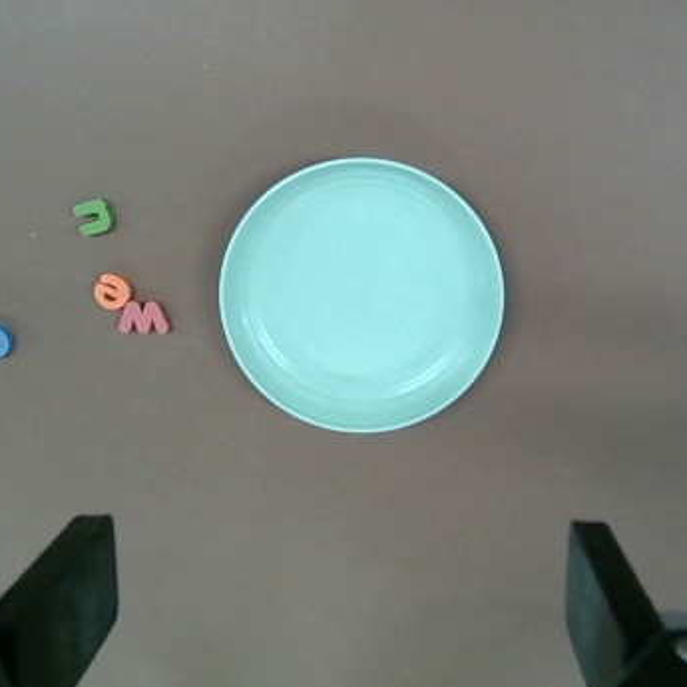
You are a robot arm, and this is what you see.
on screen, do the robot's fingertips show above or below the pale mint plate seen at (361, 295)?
below
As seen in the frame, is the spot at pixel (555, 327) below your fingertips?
no
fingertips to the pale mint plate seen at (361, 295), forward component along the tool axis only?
39.8 cm
